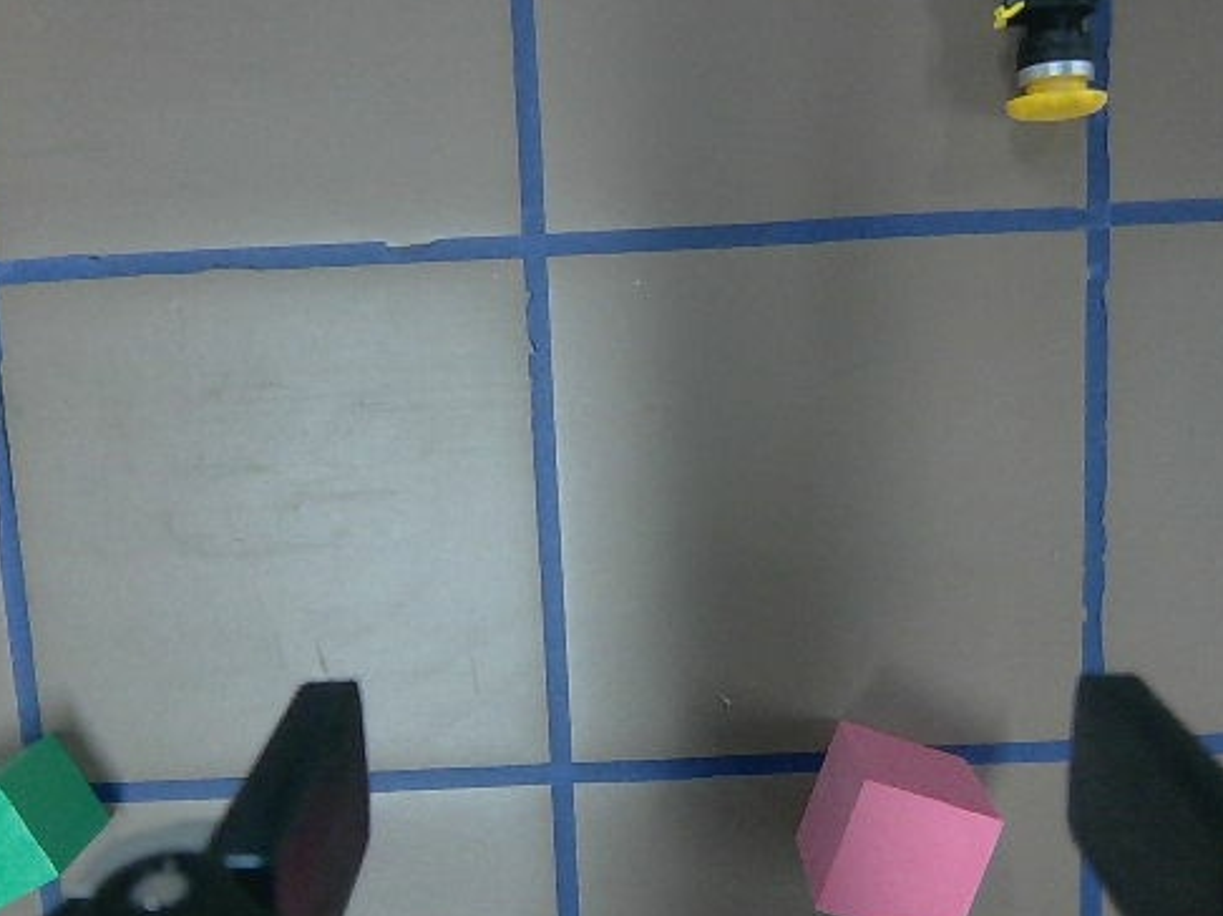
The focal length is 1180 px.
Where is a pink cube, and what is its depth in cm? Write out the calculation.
Pixel: (899, 829)
Edges: (808, 807), (987, 867)
Apparent size = √((987 - 808)² + (867 - 807)²) = 189 px
Physical size ≈ 7.7 cm
Distance = focal length · physical size / apparent size = 1180 · 7.7 / 189 = 48.1 cm
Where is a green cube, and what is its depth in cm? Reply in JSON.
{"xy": [3, 834], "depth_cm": 49.1}
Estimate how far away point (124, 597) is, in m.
0.520
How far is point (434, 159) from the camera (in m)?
0.494
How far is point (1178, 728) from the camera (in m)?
0.128
